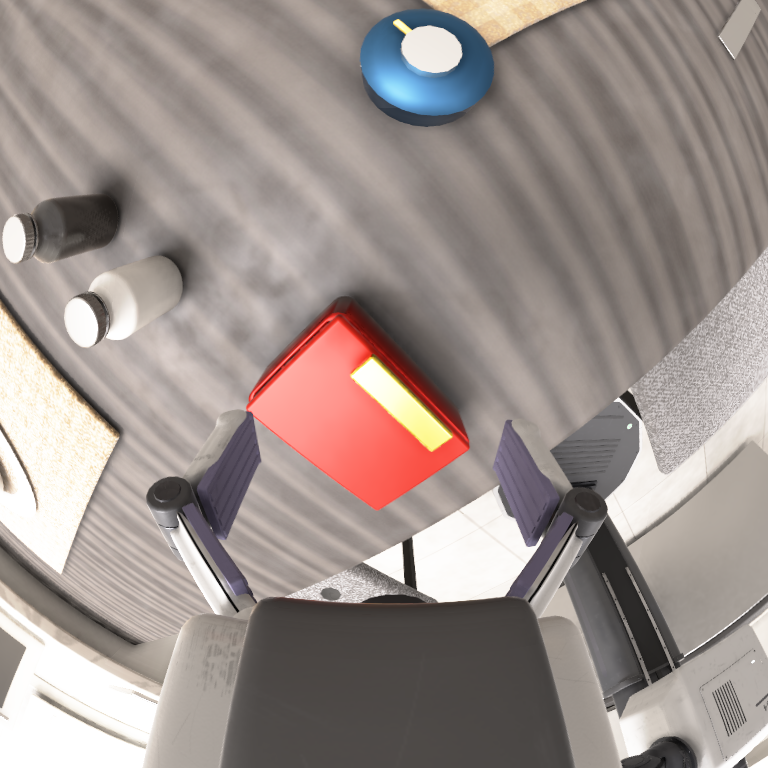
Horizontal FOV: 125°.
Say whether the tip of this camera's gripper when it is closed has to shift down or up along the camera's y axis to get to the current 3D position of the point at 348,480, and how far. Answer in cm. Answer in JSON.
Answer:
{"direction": "down", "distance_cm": 4.4}

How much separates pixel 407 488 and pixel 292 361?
12.0 centimetres

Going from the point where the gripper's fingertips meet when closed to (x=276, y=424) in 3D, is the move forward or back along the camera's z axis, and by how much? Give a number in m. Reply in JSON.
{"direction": "forward", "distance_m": 0.078}

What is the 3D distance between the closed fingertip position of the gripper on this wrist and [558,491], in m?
0.069

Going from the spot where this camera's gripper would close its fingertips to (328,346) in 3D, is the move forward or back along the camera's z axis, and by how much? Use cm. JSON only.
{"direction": "forward", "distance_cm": 5.6}

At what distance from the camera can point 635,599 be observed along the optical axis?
61.1cm

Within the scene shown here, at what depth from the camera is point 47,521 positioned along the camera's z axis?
0.357 metres

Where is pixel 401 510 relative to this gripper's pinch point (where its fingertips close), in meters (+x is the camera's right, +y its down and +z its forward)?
(0.019, 0.100, 0.191)

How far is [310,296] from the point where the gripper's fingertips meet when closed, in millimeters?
133

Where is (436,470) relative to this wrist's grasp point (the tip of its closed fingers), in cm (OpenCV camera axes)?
(3.8, 3.7, 10.0)

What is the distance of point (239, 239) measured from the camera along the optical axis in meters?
0.208

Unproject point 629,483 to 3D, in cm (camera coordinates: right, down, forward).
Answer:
(122.1, 49.5, 140.3)

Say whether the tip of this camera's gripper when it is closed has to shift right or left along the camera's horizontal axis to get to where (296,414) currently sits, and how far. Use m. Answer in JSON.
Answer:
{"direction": "left", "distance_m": 0.052}

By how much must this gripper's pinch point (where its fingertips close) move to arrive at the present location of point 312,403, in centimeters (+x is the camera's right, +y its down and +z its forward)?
(-4.1, -1.1, 7.2)

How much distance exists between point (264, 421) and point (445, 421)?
0.114 meters

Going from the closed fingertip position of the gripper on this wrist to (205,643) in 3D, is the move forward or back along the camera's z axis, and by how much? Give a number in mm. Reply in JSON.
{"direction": "back", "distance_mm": 95}

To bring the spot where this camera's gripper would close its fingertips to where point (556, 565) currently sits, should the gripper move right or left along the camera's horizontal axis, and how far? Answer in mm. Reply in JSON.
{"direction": "right", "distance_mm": 47}

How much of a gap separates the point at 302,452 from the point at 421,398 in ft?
0.280

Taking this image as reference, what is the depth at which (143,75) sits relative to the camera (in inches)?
5.49

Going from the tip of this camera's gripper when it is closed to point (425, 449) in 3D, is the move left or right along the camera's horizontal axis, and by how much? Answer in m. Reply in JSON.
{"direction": "right", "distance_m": 0.029}
